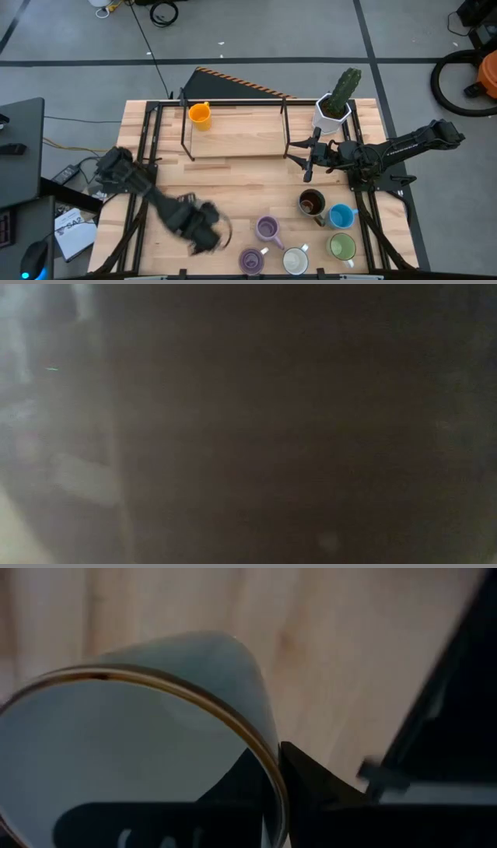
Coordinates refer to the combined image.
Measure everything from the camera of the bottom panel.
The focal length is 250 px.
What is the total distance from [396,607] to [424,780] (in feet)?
0.667

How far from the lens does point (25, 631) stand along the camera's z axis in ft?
0.806

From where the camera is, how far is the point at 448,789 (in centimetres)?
29.9

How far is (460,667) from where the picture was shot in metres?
0.248

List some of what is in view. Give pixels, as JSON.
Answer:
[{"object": "pale mug", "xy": [132, 739]}]

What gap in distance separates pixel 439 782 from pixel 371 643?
194 millimetres

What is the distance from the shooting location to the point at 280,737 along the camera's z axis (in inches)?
11.13

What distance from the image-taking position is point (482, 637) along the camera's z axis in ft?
0.780

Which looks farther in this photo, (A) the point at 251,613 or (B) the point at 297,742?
(B) the point at 297,742

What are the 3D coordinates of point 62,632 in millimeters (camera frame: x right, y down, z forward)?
(-185, -77, 246)

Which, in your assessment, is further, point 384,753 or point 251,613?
point 384,753

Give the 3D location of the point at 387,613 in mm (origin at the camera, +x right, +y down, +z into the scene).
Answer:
(128, -91, 233)

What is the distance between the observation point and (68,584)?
231 mm

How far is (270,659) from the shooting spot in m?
0.252

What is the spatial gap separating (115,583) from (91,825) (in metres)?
0.258

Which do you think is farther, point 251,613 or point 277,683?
point 277,683

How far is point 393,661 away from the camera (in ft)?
0.816

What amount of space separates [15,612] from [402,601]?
0.366 metres
